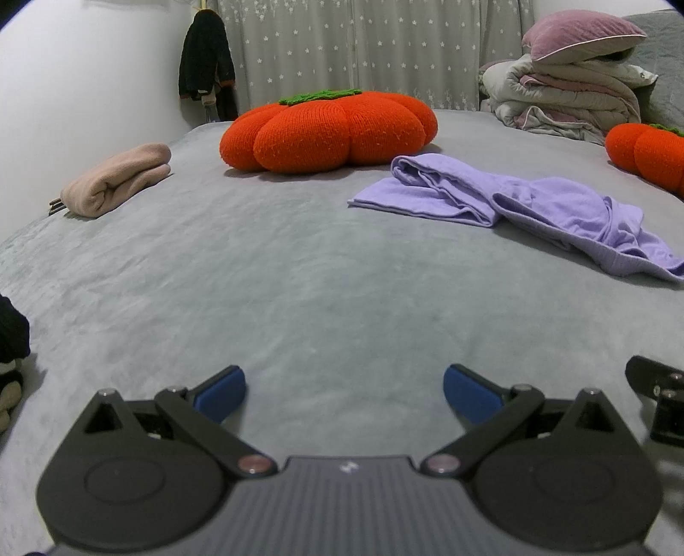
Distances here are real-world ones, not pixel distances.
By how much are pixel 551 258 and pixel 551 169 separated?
33.5 cm

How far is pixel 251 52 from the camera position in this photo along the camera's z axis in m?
1.861

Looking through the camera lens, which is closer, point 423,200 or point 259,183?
point 423,200

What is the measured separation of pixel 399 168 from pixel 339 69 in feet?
7.094

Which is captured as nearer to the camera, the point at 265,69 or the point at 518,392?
the point at 518,392

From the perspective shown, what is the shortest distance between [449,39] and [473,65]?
26.0 centimetres

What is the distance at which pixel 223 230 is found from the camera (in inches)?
11.60

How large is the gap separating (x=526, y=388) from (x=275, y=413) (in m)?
0.104

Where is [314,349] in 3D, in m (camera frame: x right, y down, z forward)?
(-0.018, 0.030, 0.165)

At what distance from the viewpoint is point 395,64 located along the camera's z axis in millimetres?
1836

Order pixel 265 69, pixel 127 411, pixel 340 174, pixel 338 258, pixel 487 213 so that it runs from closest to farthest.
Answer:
pixel 127 411 → pixel 338 258 → pixel 487 213 → pixel 340 174 → pixel 265 69

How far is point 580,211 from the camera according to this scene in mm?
241

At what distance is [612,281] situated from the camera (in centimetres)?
19.1

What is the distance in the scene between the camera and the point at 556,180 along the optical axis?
0.287 metres

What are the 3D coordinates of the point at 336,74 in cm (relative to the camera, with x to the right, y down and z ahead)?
(-9.7, -160.3, 194.1)

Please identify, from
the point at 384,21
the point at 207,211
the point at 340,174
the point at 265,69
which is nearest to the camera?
the point at 207,211

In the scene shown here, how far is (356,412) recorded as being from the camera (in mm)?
133

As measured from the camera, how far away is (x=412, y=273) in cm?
21.5

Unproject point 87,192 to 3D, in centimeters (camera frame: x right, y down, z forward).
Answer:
(-48.5, -18.7, 42.0)

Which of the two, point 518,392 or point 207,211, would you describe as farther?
point 207,211

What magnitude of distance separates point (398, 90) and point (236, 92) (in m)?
1.279

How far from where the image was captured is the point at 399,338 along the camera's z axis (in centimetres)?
16.9

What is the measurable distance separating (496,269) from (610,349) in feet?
0.330
